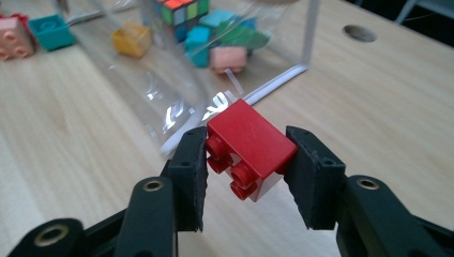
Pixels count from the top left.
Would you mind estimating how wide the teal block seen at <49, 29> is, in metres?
Best guess: 0.034 metres.
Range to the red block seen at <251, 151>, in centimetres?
The red block seen at <251, 151> sits about 7.5 centimetres away.
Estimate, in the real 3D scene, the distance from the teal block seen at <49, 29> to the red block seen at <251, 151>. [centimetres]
My estimate is 29.0 centimetres.
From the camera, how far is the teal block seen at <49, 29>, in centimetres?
25.1 centimetres.
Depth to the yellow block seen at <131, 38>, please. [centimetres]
I'd estimate 25.3 centimetres.
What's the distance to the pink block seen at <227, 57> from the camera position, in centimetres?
Around 23.5 centimetres.
